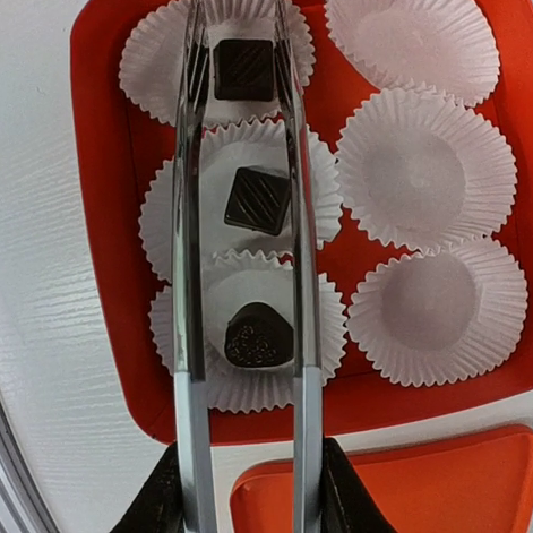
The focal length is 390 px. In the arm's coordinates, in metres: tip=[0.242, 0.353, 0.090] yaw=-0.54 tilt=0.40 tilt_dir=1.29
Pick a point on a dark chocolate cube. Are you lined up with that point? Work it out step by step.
Dark chocolate cube: pixel (243, 60)
Going straight down, the gripper lands at: (268, 363)
Error right in the image ≈ -0.009 m
Error up in the image ≈ 0.136 m
Image right, in the arm's axes = (cos(yaw), sin(yaw)) = (cos(-0.54), sin(-0.54)) = (0.858, -0.514)
Image up, in the arm's axes = (-sin(yaw), cos(yaw)) = (0.514, 0.858)
Move = error right · image right + error up · image up = -0.009 · (0.858, -0.514) + 0.136 · (0.514, 0.858) = (0.062, 0.121) m
Goal = tip + move = (0.242, 0.353) + (0.062, 0.121) = (0.304, 0.474) m
Length of the move = √(0.062² + 0.121²) = 0.136 m
Lined up (within 0.02 m)? 0.136 ≥ 0.02, so no
